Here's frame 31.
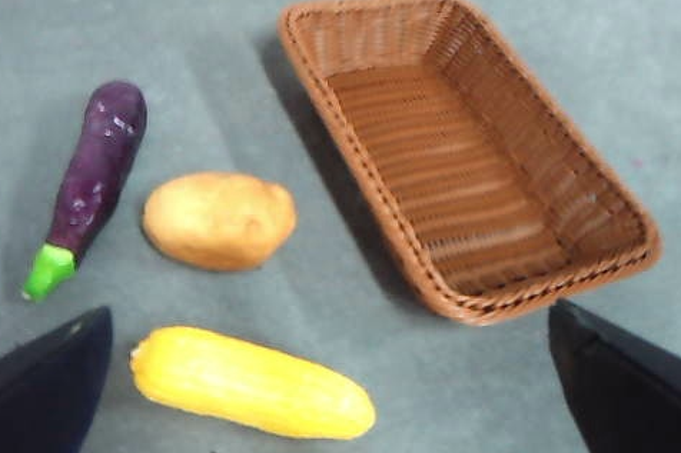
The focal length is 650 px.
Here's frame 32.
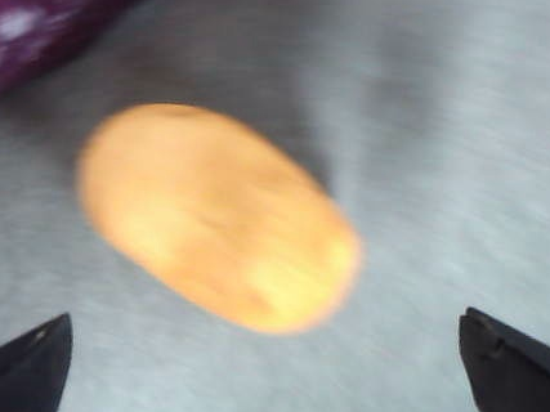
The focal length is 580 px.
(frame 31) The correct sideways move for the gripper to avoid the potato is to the right.
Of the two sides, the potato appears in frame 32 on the left.
